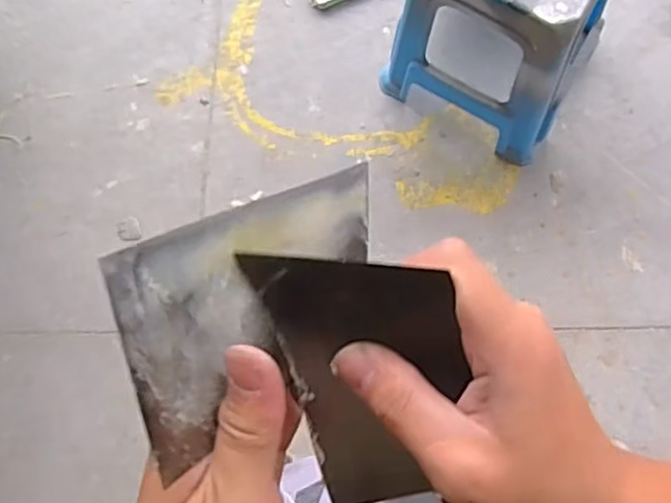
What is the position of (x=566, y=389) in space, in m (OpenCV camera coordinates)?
(0.085, 0.051, 0.245)

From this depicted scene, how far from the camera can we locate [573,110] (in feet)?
4.613

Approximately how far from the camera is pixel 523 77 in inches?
44.92

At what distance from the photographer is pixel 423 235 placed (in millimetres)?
1361

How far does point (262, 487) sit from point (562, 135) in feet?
4.292

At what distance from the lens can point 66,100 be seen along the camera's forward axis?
4.902 ft

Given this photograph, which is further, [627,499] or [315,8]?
[315,8]

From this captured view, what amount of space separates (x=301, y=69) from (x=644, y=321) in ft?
2.933

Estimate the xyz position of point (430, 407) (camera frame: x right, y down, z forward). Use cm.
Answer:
(3.5, 5.7, 24.9)

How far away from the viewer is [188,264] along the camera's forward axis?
0.763 feet

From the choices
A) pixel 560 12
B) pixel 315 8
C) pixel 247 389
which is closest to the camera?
pixel 247 389

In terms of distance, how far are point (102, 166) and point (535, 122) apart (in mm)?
910

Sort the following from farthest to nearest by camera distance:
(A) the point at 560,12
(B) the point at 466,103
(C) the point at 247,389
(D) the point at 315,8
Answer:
(D) the point at 315,8, (B) the point at 466,103, (A) the point at 560,12, (C) the point at 247,389

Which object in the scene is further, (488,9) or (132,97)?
(132,97)

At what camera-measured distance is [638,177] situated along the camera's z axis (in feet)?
4.388

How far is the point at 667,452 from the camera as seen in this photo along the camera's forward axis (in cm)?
123.6

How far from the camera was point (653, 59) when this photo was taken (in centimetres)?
138.9

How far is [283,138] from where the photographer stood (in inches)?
56.00

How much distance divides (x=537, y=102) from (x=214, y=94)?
2.256 ft

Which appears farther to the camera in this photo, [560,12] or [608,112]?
[608,112]

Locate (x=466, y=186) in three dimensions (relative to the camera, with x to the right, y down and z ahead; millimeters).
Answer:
(270, -133, 1353)

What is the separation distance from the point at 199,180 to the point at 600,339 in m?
0.893

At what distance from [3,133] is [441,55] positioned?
3.077 feet
